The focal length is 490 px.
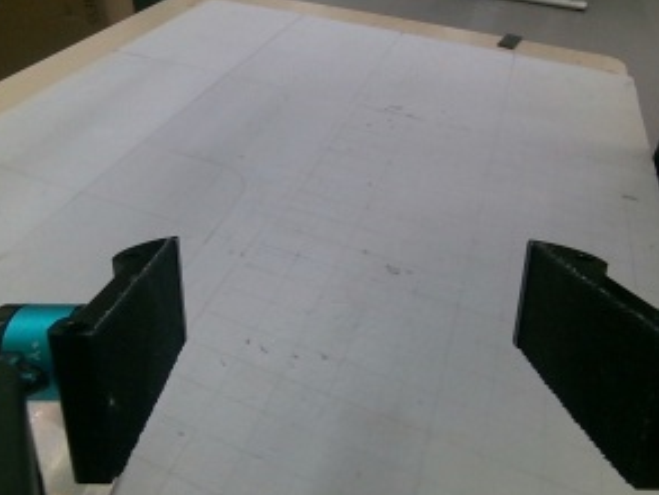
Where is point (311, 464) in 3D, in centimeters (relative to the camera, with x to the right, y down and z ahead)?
(-0.8, 9.0, 20.2)

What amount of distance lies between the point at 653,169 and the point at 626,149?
0.101 ft

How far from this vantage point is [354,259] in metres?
0.294

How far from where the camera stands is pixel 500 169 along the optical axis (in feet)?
1.252

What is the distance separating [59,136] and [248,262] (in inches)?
8.07

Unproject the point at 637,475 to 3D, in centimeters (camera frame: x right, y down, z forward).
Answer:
(4.5, 3.3, 7.3)

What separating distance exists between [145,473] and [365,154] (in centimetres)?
27.1

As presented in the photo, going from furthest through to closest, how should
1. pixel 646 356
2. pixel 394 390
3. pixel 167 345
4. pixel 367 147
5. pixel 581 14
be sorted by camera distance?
1. pixel 581 14
2. pixel 367 147
3. pixel 394 390
4. pixel 167 345
5. pixel 646 356

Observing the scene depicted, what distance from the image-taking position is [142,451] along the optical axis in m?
0.198

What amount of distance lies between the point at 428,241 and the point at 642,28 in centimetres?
309.6

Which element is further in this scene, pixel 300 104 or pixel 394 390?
pixel 300 104

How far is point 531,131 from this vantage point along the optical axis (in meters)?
0.430

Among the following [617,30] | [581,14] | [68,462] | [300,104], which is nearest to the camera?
[68,462]

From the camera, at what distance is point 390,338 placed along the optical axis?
0.253 meters

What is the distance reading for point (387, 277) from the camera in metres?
0.286

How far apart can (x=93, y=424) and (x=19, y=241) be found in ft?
0.860

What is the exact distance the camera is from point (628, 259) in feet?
1.036

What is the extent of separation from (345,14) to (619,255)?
497mm

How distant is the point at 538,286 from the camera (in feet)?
0.321

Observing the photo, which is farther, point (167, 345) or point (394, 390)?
point (394, 390)

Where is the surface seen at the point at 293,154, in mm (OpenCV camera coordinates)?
(-28, -72, 373)

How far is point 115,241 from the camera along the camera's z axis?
28.7 cm

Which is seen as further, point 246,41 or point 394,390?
point 246,41
